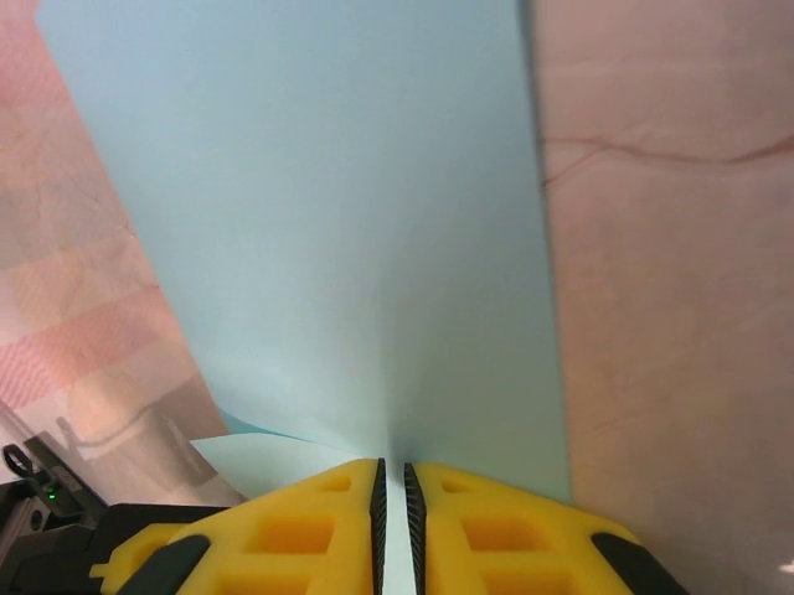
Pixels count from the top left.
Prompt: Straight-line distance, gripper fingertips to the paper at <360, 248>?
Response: The fingertips are 47 millimeters from the paper at <360, 248>.

